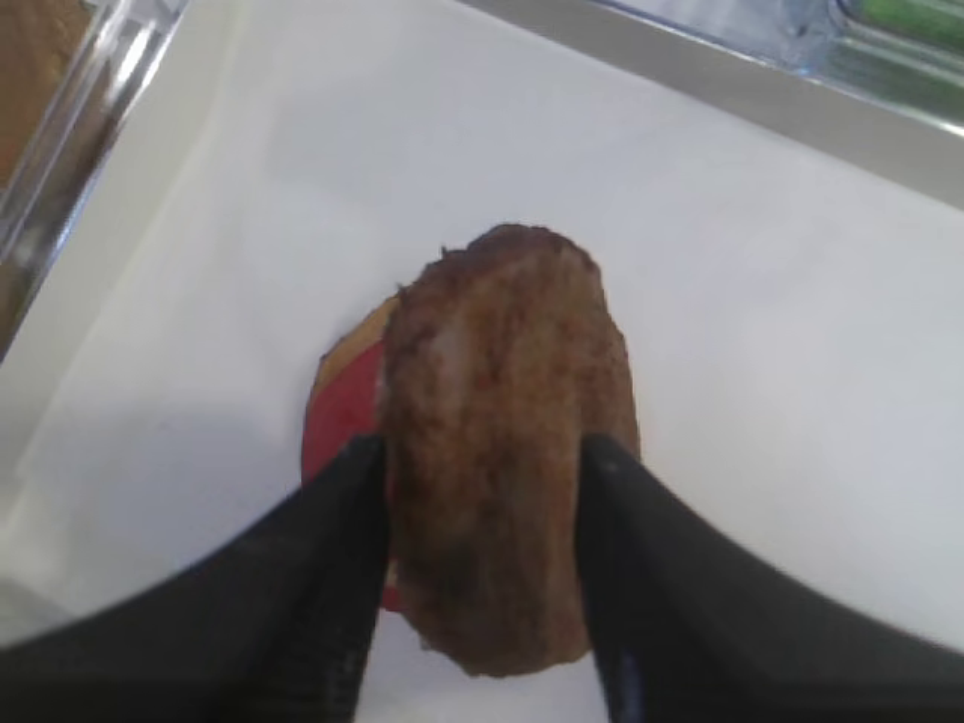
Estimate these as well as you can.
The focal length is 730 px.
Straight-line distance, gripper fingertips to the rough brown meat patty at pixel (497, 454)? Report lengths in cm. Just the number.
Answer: 0.8
